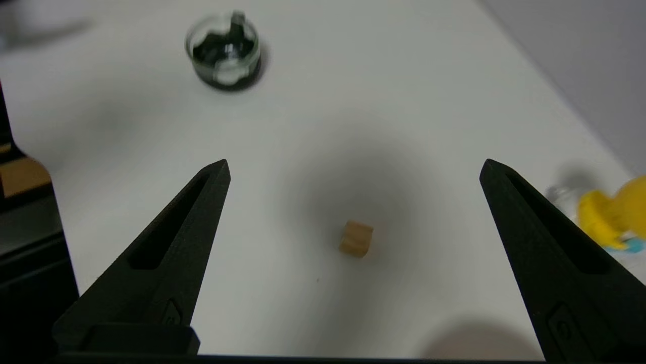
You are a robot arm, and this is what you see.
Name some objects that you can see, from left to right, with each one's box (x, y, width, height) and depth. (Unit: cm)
- clear glass bowl: [185, 12, 76, 78]; 37.1 cm
- small wooden cube: [339, 220, 34, 38]; 29.9 cm
- yellow rubber duck: [577, 175, 69, 76]; 29.1 cm

